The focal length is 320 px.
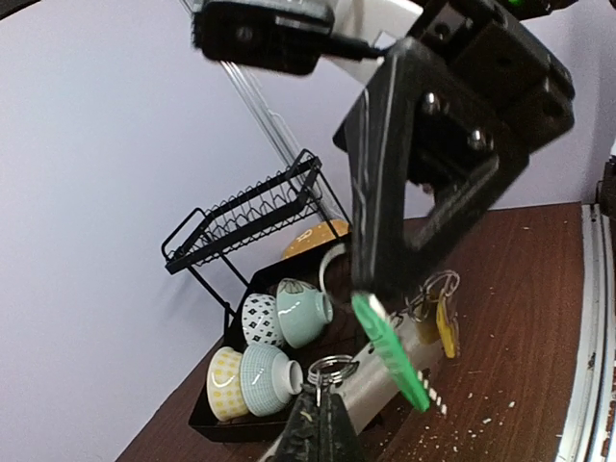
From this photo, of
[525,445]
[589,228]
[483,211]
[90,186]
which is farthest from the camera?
[90,186]

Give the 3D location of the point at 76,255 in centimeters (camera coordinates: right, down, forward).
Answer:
(-48.6, 3.1, 53.0)

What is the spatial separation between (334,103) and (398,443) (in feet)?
2.212

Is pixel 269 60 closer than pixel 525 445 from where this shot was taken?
Yes

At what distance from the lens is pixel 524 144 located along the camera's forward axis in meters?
0.102

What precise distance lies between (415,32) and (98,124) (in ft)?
2.325

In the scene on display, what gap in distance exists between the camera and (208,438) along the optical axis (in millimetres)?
421

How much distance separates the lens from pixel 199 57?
28.71 inches

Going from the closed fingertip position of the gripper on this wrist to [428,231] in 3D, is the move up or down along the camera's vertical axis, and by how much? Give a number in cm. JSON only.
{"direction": "up", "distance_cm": 5.5}

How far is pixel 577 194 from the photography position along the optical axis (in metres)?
0.474

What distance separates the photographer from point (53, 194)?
1.641 ft

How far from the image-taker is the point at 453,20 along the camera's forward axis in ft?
0.292

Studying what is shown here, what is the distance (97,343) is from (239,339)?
308mm

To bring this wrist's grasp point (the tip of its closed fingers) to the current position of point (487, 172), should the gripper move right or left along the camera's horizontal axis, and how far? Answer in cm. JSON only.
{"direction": "right", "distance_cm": 5.8}

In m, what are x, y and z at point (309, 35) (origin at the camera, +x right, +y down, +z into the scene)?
(-0.003, -0.074, 0.100)

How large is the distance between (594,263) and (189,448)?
0.720 m

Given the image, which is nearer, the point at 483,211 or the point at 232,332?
the point at 483,211

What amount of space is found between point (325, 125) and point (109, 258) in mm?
585

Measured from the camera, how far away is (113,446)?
0.519m

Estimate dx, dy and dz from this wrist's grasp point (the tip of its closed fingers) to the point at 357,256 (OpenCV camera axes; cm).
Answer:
(1.1, -4.8, 0.1)

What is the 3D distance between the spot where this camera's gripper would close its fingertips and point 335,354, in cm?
40.7

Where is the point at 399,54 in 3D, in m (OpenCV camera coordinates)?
(0.027, -0.062, 0.093)

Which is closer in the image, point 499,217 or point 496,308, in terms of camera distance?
point 496,308

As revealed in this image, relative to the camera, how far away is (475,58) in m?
0.090

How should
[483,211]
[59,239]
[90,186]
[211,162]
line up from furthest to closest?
1. [211,162]
2. [90,186]
3. [59,239]
4. [483,211]

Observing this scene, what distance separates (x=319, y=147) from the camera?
0.827m

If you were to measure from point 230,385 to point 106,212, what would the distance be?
0.445 meters
